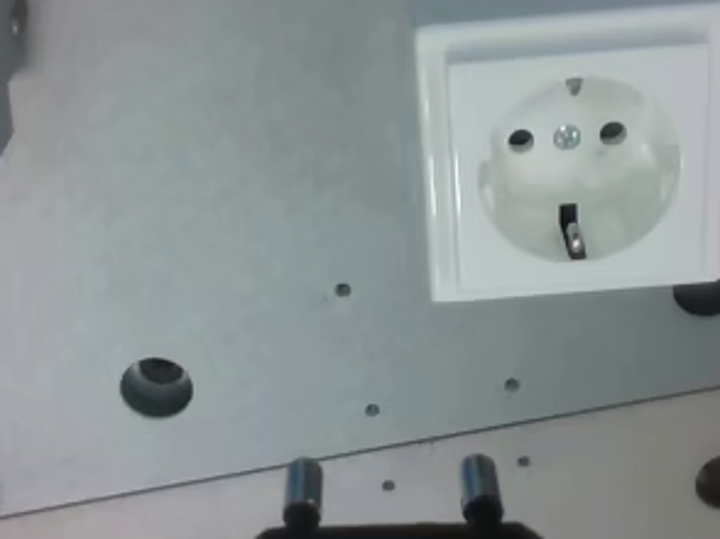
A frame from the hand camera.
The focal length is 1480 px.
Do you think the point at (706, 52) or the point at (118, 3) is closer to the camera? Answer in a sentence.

Checking the point at (706, 52) against the point at (118, 3), the one with less depth is the point at (706, 52).

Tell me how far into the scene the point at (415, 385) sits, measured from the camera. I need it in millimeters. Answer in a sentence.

Measured from the camera, the point at (415, 385) is 377 mm away.

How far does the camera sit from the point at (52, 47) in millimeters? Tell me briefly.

The depth of the point at (52, 47) is 334 mm.

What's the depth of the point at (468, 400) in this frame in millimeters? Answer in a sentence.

From the look of it, the point at (468, 400) is 380 mm from the camera.

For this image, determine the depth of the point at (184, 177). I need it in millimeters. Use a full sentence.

The distance from the camera to the point at (184, 177) comes out to 349 mm.

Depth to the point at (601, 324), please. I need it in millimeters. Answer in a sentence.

Along the camera's viewing axis, the point at (601, 324) is 368 mm out.

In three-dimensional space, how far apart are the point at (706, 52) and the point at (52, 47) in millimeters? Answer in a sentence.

The distance separating the point at (706, 52) and the point at (52, 47) is roughly 145 mm.

